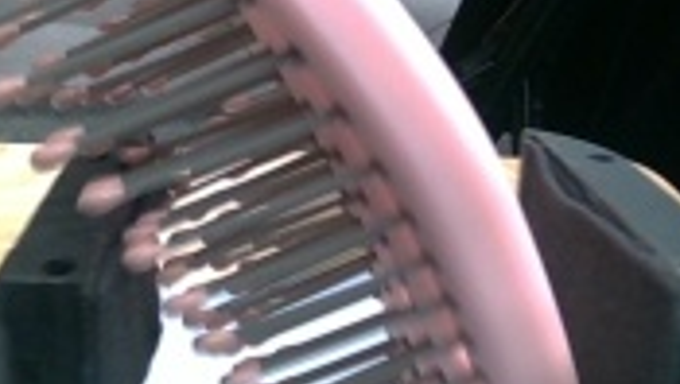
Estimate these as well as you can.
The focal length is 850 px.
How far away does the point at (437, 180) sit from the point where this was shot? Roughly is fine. 7 centimetres.
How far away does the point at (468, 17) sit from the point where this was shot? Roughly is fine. 146 centimetres.
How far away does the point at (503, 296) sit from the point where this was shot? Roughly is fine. 7 centimetres.
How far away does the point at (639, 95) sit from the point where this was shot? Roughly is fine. 145 centimetres.
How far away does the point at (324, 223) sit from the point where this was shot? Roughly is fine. 8 centimetres.
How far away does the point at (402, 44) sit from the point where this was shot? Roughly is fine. 7 centimetres.
